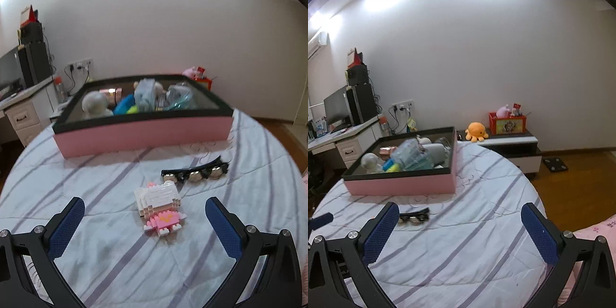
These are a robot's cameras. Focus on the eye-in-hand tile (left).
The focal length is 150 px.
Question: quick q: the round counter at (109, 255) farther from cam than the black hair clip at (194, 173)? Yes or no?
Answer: No

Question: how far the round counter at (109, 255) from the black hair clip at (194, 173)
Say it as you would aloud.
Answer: Five inches

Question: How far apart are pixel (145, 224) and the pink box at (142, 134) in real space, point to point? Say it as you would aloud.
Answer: Five inches

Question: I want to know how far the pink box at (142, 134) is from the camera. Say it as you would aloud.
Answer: Eight inches

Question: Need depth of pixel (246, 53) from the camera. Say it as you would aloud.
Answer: Forty-five inches

